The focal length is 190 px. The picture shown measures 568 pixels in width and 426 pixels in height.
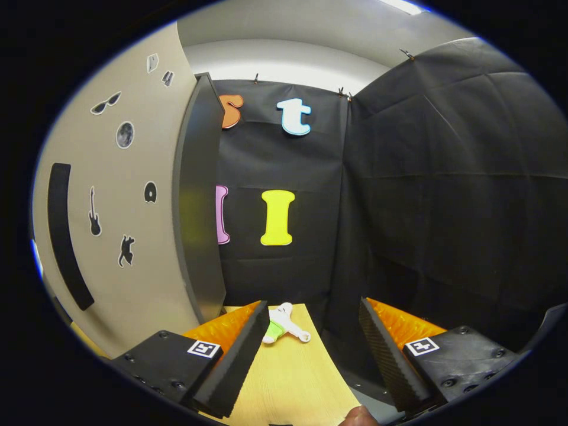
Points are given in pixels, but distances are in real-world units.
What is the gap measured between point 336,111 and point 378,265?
0.992 m

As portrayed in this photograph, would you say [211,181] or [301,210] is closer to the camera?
[211,181]

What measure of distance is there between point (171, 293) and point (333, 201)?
89.6cm

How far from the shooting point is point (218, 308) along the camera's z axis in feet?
1.900

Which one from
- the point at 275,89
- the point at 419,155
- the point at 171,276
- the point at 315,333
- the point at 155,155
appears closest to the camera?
the point at 155,155

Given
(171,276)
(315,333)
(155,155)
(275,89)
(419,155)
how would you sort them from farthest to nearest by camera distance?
(275,89)
(315,333)
(419,155)
(171,276)
(155,155)

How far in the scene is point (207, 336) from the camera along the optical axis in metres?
0.084

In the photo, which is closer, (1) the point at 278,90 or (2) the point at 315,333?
(2) the point at 315,333

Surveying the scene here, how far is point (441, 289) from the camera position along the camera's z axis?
375 mm

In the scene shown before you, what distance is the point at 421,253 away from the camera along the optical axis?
1.564ft

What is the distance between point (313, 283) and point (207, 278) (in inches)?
27.21

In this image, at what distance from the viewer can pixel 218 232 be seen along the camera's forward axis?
0.879 meters

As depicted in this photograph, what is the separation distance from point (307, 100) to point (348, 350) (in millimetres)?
1690

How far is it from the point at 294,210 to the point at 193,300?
0.690 m

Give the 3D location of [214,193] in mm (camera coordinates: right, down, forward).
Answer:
(-261, -83, 674)

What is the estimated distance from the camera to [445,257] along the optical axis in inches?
15.27

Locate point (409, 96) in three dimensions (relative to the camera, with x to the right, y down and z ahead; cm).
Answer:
(46.0, -52.6, 48.3)

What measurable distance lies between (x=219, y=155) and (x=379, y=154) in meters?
0.732

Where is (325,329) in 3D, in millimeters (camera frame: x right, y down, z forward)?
(254, 917, 1070)

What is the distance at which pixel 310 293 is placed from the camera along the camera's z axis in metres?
1.041

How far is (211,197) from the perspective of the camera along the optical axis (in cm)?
63.4

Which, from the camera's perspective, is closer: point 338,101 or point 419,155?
point 419,155

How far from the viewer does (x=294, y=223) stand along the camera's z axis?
0.976m
